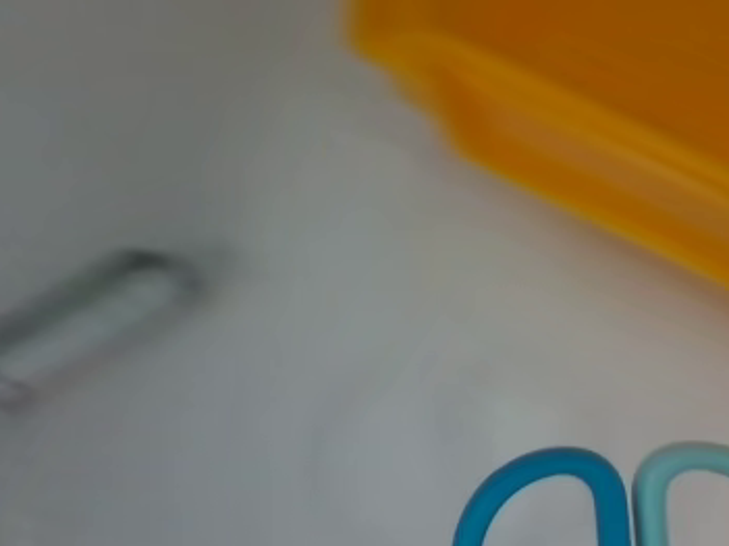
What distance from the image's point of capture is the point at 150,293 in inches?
10.21

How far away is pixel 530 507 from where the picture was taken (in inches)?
9.69

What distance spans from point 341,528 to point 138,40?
0.116 meters

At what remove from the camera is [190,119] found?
0.273 meters

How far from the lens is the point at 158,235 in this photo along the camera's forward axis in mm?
269

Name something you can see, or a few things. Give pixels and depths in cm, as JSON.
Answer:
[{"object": "pen", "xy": [17, 351], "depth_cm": 26.2}]

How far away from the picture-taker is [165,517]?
257mm

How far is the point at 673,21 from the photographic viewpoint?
0.258 metres

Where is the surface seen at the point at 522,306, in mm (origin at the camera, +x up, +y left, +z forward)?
(-7, -32, 254)

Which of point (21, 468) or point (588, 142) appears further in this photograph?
point (21, 468)

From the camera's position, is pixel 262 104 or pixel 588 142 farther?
pixel 262 104

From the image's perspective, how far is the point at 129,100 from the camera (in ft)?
0.906

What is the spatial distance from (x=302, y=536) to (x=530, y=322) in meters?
0.063

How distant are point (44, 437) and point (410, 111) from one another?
0.103m

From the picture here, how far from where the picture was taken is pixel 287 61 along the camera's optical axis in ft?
0.893

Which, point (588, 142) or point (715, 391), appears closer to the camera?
point (588, 142)

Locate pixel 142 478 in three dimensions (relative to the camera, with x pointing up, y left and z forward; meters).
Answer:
(-0.043, 0.046, 0.260)
